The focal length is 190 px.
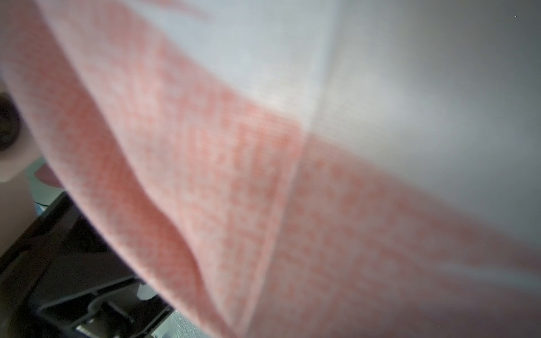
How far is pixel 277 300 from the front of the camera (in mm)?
91

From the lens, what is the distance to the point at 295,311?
6.9 cm

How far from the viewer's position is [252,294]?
92 millimetres
